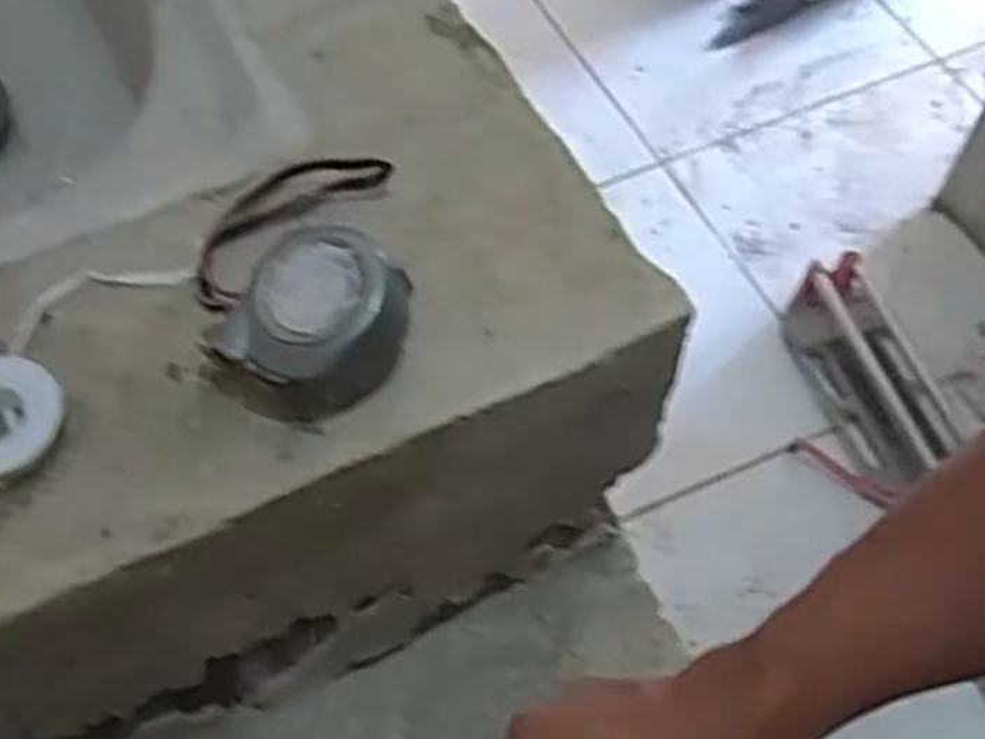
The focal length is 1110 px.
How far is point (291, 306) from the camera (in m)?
0.41
